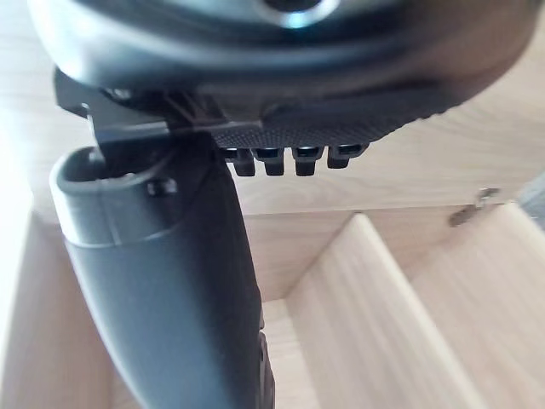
is the point at column 9, row 72 more distant from the lens than the point at column 238, row 204

Yes.

How far is the point at column 227, row 385 from where the picture was taken?

The camera is 6.6 cm from the point at column 227, row 385.

Where along the depth axis is the point at column 335, row 223, counting from the camera?

Roughly 38.8 cm.

Who's closer to the camera, the point at column 504, row 237 or the point at column 247, row 392?

That's the point at column 247, row 392.

If I drew a straight line from the point at column 335, row 223 to the point at column 238, row 204, how long would it be?

Roughly 33.5 cm.

depth of the point at column 341, row 326

It's 40.4 cm away.

distance the point at column 247, row 392 and the point at column 341, row 326

approx 37.3 cm

Between the point at column 227, row 385 and the point at column 504, row 237, how far is it?

It's about 64.8 cm.

